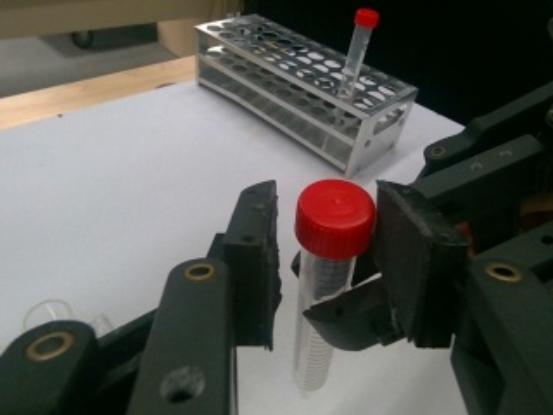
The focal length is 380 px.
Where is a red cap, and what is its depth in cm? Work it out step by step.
Position in the image: (336, 206)
Edges: (296, 219), (374, 219)
Size in pixels = 374 - 296 = 78 px
Physical size ~ 2.2 cm
Depth = focal length * physical size / size in pixels = 380 * 2.2 / 78 = 10.7 cm
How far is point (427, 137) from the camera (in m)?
0.47
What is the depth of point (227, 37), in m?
0.43
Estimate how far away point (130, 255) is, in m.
0.28
